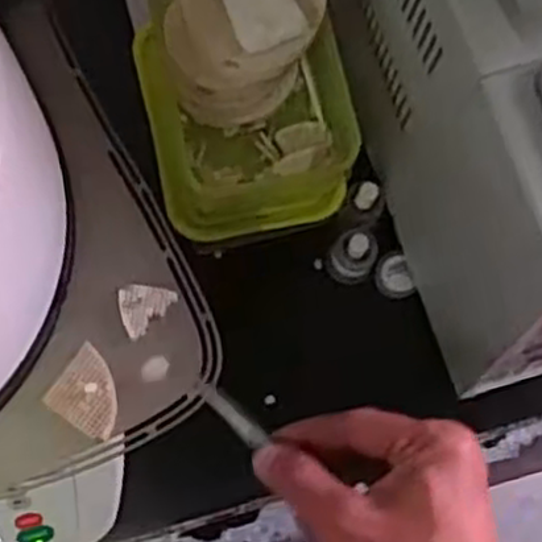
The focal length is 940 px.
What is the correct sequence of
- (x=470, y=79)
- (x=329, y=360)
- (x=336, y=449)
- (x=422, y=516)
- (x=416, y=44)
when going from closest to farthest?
1. (x=422, y=516)
2. (x=336, y=449)
3. (x=470, y=79)
4. (x=416, y=44)
5. (x=329, y=360)

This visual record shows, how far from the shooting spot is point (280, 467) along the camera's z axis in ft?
1.417

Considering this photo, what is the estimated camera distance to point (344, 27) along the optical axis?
24.62 inches

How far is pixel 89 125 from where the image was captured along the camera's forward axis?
1.653ft

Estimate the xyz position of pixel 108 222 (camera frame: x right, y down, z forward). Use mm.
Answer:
(-86, -26, 493)

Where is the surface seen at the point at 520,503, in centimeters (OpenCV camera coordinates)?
(35.1, 32.8, 133.1)

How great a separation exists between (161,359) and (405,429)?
0.122 metres

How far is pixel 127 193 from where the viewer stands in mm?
498

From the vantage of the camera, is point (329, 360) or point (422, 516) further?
point (329, 360)

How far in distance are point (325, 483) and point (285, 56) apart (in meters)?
0.238

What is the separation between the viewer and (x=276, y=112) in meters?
0.570

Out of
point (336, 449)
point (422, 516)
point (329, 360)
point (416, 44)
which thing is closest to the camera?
point (422, 516)

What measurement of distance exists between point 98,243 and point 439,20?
0.205m

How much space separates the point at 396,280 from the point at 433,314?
39mm

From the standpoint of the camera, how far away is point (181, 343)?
0.478 m

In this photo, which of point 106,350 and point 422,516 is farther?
point 106,350

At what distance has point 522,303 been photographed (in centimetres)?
48.9

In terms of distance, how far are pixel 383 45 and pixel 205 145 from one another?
0.391 ft

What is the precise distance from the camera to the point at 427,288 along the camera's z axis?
2.024 ft

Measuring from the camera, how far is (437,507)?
1.293 feet

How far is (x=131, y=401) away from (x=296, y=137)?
0.628ft

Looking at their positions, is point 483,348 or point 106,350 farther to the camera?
point 483,348

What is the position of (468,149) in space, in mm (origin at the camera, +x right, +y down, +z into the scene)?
(100, -61, 496)
